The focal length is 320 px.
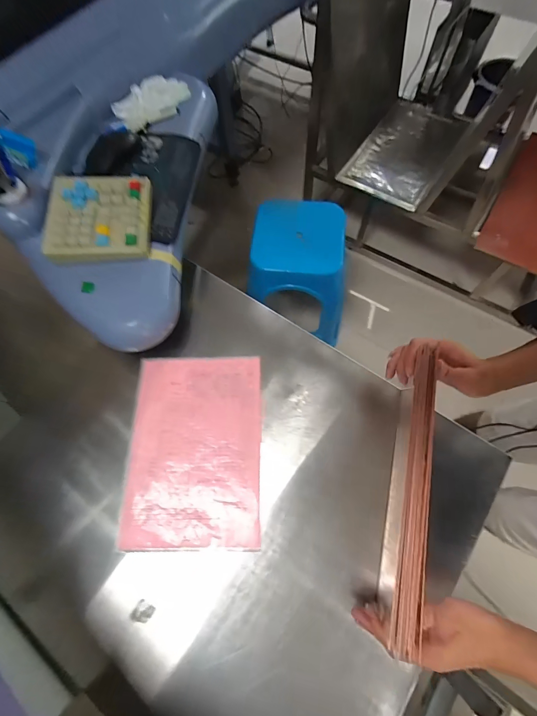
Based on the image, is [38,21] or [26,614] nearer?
[26,614]

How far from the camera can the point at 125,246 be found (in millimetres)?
512

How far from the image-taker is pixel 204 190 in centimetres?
146.0

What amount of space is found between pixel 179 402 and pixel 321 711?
0.458 m

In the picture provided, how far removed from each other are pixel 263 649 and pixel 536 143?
68.36 inches

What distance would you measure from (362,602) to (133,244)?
635 mm

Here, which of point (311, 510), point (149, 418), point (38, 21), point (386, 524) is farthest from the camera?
point (38, 21)

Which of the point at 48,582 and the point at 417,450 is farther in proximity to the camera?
the point at 48,582

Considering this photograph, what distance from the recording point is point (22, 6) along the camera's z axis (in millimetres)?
874

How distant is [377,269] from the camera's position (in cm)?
143.5

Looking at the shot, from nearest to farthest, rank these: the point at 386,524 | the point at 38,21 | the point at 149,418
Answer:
the point at 386,524
the point at 149,418
the point at 38,21

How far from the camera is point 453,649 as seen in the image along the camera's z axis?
327 millimetres

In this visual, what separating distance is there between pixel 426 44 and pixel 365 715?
1.956 metres

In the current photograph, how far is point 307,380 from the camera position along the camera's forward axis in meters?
0.562

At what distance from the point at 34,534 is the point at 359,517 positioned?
553 millimetres

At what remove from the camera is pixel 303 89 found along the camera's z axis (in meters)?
1.554

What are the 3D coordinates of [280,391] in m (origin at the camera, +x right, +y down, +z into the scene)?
(0.021, 0.058, 0.555)

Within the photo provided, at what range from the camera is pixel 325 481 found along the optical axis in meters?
0.498

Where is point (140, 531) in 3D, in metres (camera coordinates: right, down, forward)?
(-0.192, 0.260, 0.480)

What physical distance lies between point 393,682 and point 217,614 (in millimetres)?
242

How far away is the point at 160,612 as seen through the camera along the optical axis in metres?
0.445

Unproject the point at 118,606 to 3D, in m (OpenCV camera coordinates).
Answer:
(-0.212, 0.352, 0.456)

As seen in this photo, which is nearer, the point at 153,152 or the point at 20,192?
the point at 20,192
